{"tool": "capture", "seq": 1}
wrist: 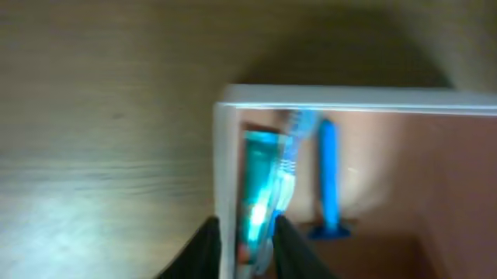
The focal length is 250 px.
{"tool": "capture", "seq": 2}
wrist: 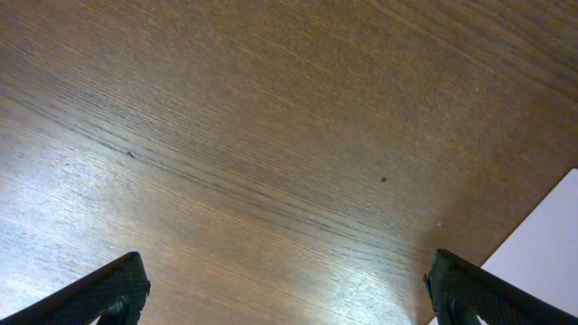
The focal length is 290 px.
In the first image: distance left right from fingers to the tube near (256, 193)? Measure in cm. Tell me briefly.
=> Just about 0.7 cm to the right.
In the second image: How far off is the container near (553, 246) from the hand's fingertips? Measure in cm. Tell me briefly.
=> About 24.6 cm.
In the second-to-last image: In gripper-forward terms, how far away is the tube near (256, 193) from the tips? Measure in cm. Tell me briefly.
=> About 10.6 cm along the axis.
